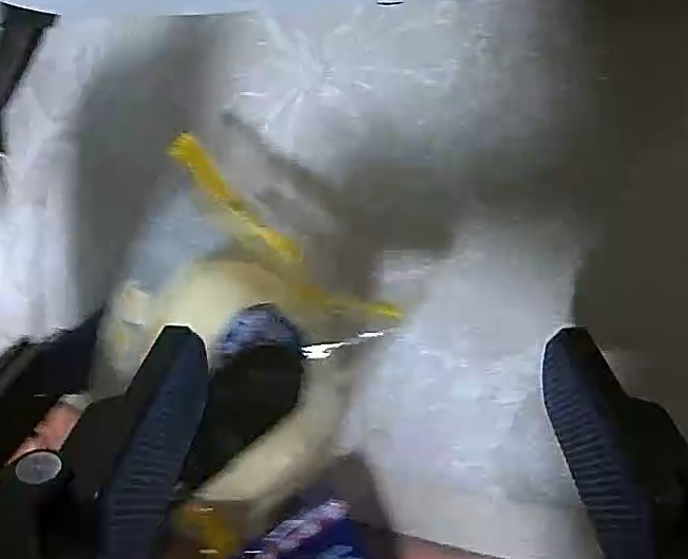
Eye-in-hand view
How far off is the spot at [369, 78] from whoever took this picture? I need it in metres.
0.174
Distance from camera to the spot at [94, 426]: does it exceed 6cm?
yes
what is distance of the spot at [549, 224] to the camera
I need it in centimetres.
14.3
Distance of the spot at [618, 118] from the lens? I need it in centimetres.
13.1
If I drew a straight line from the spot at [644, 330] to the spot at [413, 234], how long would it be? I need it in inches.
2.5
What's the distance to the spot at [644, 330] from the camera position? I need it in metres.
0.129
